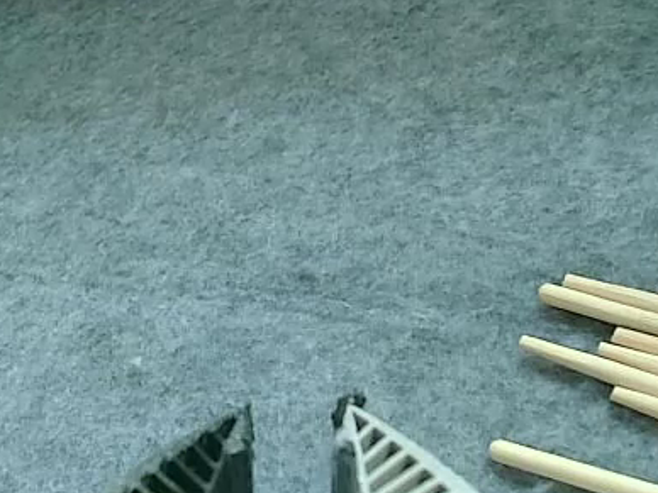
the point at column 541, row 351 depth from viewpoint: 20.0 centimetres
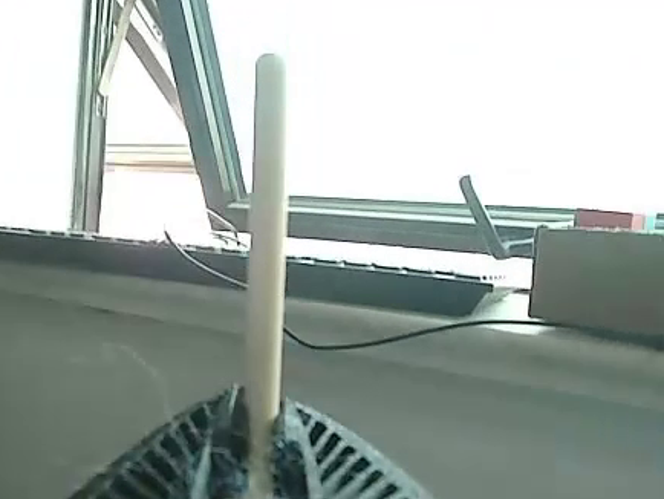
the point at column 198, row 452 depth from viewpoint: 10.6 centimetres
